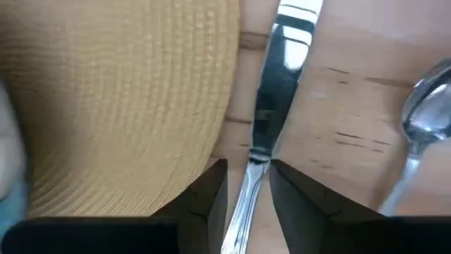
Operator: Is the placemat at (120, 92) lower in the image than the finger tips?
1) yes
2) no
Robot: 2
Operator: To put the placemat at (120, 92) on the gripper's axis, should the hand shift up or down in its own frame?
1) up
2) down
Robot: 1
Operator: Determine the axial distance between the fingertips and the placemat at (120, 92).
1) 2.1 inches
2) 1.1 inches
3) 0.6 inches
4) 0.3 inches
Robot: 2
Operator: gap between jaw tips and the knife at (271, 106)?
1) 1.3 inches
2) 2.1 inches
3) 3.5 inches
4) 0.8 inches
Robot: 1
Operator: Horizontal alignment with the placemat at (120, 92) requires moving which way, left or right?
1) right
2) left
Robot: 2
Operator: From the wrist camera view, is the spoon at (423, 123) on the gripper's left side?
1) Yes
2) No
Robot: 2
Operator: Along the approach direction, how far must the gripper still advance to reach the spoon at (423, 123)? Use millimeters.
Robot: 9 millimeters
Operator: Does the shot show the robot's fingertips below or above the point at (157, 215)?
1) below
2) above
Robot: 2
